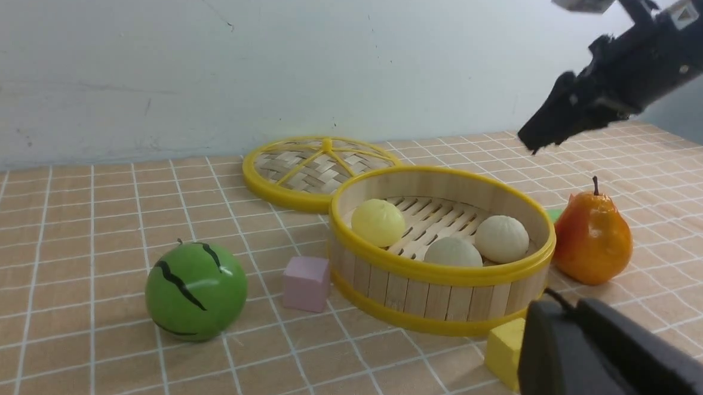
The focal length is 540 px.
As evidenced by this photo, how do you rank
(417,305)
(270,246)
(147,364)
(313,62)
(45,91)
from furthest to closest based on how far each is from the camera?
(313,62)
(45,91)
(270,246)
(417,305)
(147,364)

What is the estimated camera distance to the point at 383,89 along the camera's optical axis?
853mm

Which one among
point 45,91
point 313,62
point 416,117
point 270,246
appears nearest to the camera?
point 270,246

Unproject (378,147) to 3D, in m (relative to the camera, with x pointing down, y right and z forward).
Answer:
(-0.077, 0.041, 0.818)

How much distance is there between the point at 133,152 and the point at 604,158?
2.450ft

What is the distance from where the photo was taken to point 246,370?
0.412 m

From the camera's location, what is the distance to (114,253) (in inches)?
21.32

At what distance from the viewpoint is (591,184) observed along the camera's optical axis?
2.657 ft

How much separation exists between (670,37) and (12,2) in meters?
0.662

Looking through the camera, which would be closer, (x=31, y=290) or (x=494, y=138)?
(x=31, y=290)

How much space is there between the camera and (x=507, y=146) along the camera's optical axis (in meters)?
0.929

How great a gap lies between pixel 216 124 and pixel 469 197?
376 mm

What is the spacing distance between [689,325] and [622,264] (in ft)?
0.265

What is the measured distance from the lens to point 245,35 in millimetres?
731

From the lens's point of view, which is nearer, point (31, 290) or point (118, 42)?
point (31, 290)

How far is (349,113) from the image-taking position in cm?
84.9

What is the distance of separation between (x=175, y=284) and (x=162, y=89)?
1.312 feet

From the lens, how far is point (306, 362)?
42.5cm

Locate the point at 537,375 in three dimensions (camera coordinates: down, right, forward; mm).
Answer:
(34, 36, 104)

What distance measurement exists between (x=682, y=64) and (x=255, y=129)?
55.8 cm

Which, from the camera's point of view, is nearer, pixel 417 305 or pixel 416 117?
pixel 417 305

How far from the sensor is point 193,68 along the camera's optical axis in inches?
28.55

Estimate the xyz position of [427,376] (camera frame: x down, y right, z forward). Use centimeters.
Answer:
(14.1, 6.0, 42.1)
